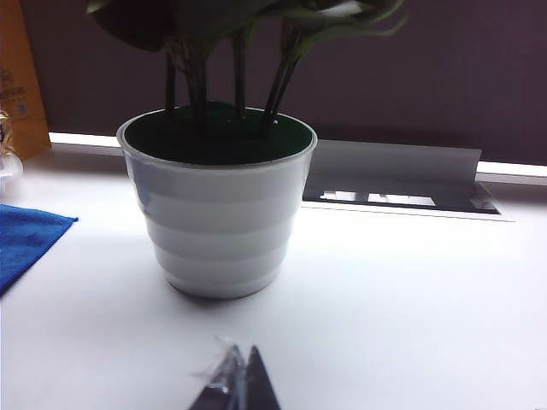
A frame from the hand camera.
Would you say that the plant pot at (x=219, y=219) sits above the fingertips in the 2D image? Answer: yes
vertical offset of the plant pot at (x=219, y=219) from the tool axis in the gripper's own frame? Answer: 6.7 cm down
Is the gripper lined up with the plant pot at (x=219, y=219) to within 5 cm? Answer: no
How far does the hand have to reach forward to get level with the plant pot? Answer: 17.7 cm
